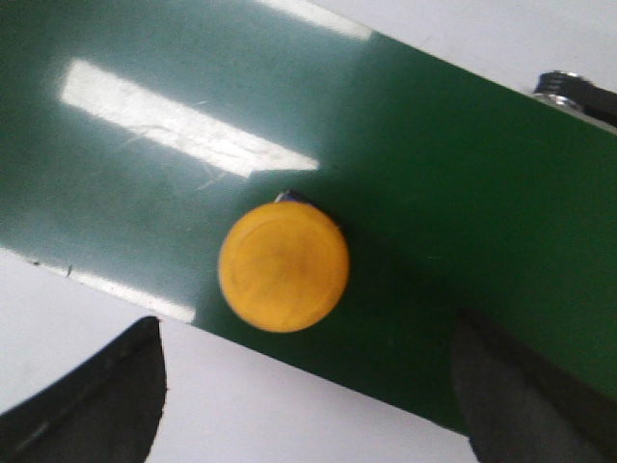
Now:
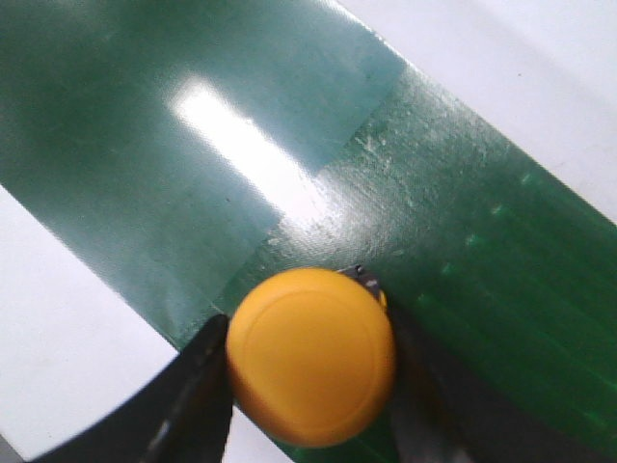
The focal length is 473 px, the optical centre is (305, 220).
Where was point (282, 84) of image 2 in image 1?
[157, 39]
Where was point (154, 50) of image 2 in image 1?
[22, 43]
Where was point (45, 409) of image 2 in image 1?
hidden
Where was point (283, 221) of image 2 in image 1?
[203, 164]
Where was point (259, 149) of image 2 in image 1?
[158, 106]
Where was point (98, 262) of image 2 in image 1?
[49, 257]
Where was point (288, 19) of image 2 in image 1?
out of view
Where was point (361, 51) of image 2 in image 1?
out of view
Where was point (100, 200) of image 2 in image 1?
[27, 201]
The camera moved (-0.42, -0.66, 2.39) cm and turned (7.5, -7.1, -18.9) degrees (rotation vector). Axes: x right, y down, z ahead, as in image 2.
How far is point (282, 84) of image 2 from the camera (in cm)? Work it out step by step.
Match in image 1: (157, 39)
Lens distortion: small
Without the rotation = (157, 39) rotated by (-7.5, 7.1, 18.9) degrees = (275, 83)
Parallax in x = 275 - 282 = -7 px, too small to triangulate
Estimated depth ≈ 19.5 cm
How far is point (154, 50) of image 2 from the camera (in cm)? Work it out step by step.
Match in image 1: (22, 43)
Lens distortion: small
Without the rotation = (22, 43) rotated by (-7.5, 7.1, 18.9) degrees = (161, 53)
Parallax in x = 161 - 154 = 7 px, too small to triangulate
Estimated depth ≈ 20.6 cm
